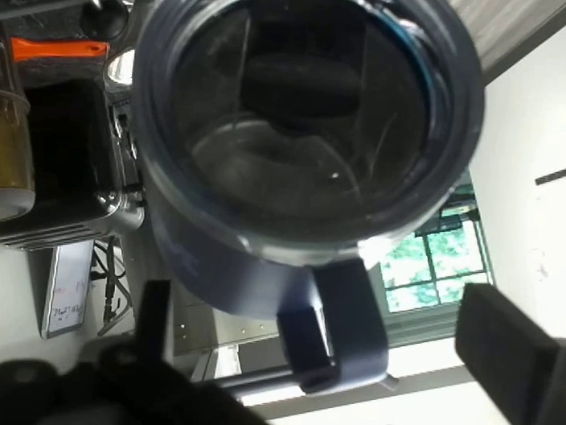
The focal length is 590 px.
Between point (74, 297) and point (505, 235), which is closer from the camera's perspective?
point (74, 297)

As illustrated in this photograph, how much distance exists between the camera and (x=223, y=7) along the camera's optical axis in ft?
0.544

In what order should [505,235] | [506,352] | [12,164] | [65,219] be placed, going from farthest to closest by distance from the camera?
[505,235] > [65,219] > [12,164] > [506,352]

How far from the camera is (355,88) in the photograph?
16.4 cm

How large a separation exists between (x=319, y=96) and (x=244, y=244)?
0.047m

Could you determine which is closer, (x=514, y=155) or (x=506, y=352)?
(x=506, y=352)

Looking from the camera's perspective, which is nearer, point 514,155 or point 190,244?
point 190,244

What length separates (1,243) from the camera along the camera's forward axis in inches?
32.37

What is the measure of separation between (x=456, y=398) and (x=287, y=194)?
5825 millimetres

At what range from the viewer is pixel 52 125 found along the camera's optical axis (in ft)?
2.565

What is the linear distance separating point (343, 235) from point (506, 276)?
17.823ft

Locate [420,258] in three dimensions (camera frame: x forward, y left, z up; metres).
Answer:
(6.124, -1.355, -0.469)

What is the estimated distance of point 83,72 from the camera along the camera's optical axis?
0.782m

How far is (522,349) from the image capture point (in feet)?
0.450

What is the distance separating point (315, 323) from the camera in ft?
0.551

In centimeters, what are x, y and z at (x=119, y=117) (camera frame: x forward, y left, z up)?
(85.9, 24.2, 14.0)

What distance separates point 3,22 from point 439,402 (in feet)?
18.313

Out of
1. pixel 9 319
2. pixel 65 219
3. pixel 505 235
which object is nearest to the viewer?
pixel 65 219

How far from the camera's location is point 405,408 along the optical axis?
5490 millimetres

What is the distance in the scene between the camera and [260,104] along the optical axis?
158 mm

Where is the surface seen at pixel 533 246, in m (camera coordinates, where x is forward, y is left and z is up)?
(4.780, -1.893, -0.268)

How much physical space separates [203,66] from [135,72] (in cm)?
2.1

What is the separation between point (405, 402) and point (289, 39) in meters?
5.743
